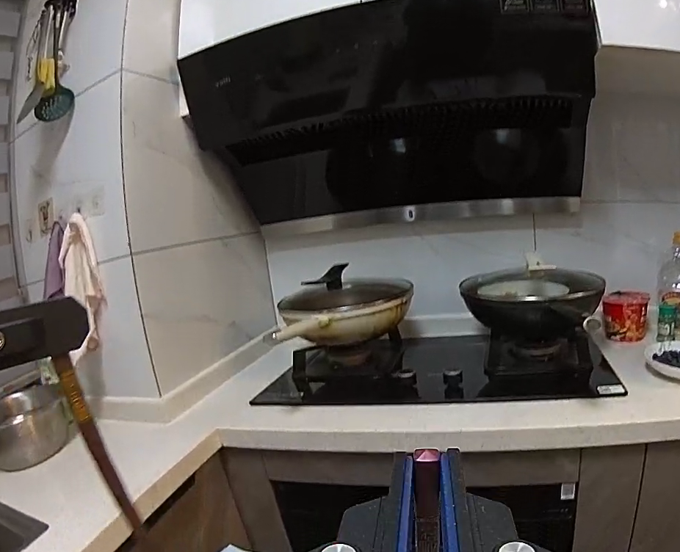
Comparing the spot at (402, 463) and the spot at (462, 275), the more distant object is the spot at (462, 275).
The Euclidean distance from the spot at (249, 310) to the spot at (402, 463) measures 1.218 metres.
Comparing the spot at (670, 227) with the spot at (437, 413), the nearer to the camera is the spot at (437, 413).
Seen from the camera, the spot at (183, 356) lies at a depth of 0.991 metres.
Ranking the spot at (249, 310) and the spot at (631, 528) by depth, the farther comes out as the spot at (249, 310).
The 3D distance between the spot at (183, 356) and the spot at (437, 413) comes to 0.582 metres.
